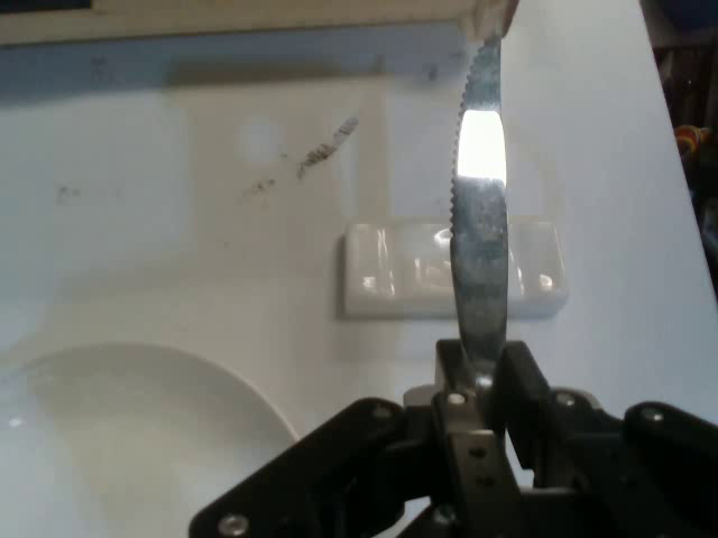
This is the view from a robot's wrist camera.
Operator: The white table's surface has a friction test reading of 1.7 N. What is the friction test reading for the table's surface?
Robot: The friction test reading is 1.7 N.
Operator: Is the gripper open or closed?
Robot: The gripper is closed on the knife.
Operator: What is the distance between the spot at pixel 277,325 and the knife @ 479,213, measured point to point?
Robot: 164mm
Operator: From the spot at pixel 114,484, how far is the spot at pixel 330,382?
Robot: 101mm
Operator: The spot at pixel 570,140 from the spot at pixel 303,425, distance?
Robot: 205mm
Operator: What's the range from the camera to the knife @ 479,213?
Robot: 180mm
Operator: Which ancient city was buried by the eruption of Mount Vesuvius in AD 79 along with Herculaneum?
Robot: Pompeii
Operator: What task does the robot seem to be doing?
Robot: It seems to be moving or placing a table knife, perhaps onto the white rest.
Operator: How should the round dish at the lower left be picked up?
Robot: Gently, by its rim
